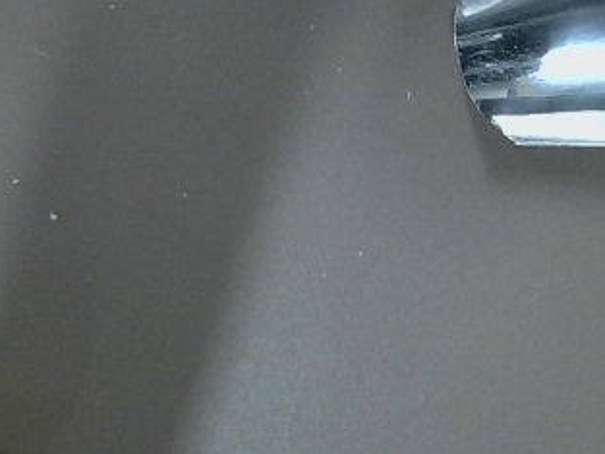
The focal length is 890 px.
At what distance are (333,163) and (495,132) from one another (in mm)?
63

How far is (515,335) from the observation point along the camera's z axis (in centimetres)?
34.6

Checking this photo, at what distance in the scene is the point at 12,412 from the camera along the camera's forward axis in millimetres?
368

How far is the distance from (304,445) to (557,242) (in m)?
0.128

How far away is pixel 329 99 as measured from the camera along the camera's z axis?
0.338 metres

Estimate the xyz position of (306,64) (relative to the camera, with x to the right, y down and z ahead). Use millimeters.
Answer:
(1, -62, 336)

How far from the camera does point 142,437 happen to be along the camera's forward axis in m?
0.365

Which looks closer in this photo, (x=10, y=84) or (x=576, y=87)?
(x=576, y=87)

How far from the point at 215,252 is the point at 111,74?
3.10 inches

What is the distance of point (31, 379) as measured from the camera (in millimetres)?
365

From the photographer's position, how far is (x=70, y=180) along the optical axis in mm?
351

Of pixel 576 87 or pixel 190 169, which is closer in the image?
pixel 576 87

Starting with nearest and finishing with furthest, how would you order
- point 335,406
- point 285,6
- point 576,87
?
point 576,87, point 285,6, point 335,406

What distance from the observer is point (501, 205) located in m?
0.339

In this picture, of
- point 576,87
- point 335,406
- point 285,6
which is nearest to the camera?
point 576,87

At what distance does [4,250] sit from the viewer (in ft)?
1.174

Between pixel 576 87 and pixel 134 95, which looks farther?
pixel 134 95

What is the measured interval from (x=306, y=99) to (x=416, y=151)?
0.152ft

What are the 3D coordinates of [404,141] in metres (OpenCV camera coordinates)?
(0.039, -0.032, 0.338)

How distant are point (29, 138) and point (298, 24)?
11.2cm

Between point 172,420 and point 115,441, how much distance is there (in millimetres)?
25

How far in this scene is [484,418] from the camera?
353 mm

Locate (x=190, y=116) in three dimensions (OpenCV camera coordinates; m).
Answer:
(-0.043, -0.042, 0.343)
